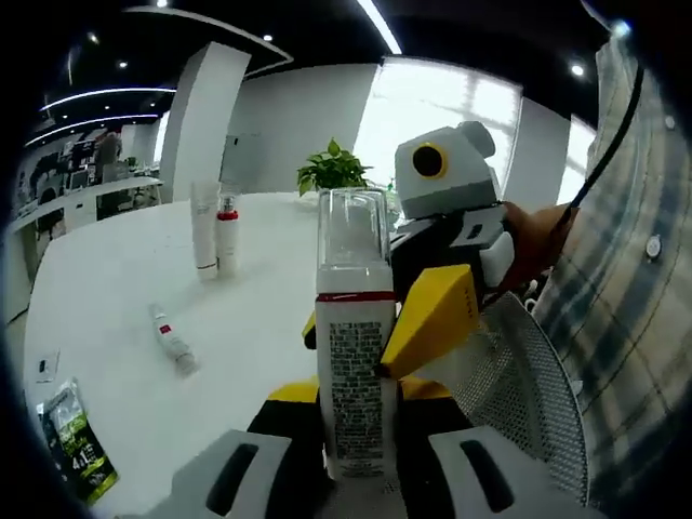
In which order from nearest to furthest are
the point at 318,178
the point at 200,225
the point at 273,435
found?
the point at 273,435 < the point at 200,225 < the point at 318,178

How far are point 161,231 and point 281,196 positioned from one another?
37.03 inches

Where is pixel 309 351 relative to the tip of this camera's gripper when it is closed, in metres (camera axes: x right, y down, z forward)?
(-0.061, 0.057, 0.170)

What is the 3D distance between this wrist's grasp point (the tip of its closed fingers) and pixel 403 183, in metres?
0.129

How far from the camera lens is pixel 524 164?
1725mm

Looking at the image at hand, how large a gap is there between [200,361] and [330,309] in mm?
254

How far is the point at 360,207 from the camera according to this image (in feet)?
0.288

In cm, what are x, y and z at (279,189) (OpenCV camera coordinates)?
(-104.4, -113.1, 283.4)

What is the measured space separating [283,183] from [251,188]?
60.5 centimetres

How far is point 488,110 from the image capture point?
168.4 cm

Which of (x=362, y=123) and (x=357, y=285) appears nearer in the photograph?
(x=357, y=285)

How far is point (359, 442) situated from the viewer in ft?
0.218

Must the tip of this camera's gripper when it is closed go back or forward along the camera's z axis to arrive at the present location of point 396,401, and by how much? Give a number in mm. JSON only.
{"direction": "back", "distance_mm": 51}

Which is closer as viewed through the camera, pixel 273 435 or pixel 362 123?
pixel 273 435

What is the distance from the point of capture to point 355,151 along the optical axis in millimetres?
2402

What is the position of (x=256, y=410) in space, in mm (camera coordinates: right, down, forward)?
(-105, 144, 192)

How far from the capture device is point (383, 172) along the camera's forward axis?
2376 millimetres

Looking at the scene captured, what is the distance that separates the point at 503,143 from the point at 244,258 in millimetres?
2594

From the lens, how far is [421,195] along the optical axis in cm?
15.5

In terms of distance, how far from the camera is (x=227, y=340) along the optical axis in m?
0.267

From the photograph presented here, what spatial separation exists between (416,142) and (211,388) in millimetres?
308

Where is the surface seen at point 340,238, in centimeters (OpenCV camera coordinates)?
(-0.6, -1.3, 8.5)

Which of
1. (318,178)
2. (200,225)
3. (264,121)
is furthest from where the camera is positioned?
(264,121)

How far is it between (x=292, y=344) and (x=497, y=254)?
279mm

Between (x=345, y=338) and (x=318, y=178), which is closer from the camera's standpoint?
(x=345, y=338)

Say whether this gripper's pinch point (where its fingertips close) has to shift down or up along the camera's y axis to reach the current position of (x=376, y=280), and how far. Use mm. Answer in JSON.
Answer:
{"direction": "up", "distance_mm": 48}

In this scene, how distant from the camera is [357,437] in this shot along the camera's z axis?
0.221 feet
